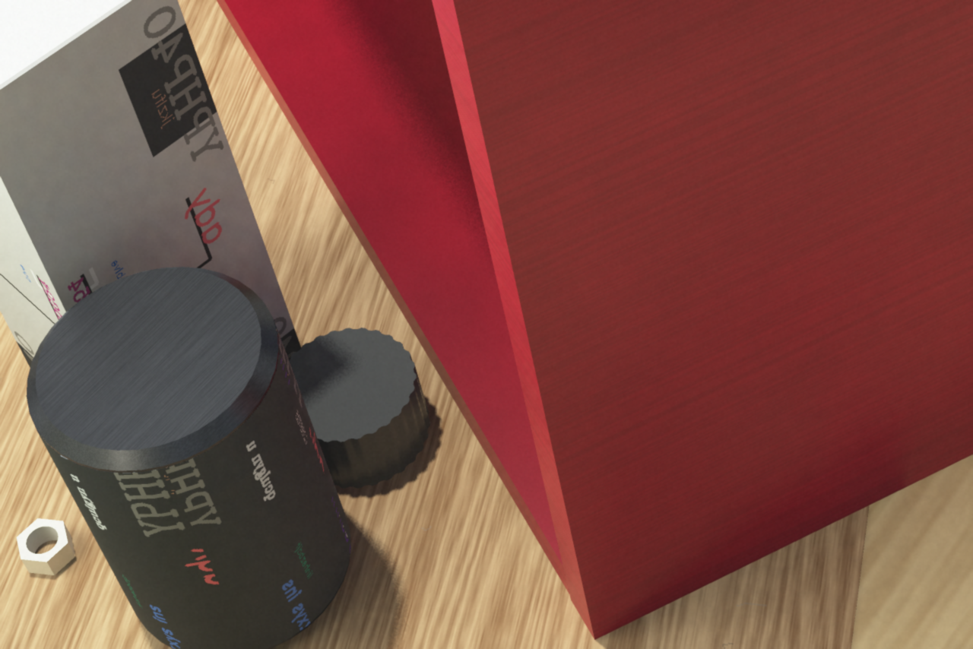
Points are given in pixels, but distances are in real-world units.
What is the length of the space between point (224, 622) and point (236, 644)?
0.013 metres

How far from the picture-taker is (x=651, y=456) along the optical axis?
0.583 metres

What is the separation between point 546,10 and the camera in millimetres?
451

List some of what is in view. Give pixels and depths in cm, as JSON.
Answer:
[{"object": "nut", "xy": [40, 536], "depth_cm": 69.0}]

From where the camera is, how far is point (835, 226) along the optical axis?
547mm

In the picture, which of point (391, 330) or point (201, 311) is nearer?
point (201, 311)

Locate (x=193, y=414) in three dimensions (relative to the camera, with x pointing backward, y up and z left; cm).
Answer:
(-57.5, -2.5, 8.1)

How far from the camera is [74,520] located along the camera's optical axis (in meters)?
0.697

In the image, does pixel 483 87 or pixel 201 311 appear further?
pixel 201 311

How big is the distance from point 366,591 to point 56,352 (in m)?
0.132

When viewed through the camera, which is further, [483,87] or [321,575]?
[321,575]

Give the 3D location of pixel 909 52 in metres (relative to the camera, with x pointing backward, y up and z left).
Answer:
(-0.512, 0.067, -0.104)

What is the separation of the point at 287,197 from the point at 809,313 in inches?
10.60

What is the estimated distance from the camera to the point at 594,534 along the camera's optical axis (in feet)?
1.959

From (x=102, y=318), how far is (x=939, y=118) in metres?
0.244

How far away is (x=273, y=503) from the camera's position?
60.5 centimetres

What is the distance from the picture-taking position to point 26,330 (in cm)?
69.7

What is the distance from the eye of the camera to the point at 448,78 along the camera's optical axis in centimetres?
78.1
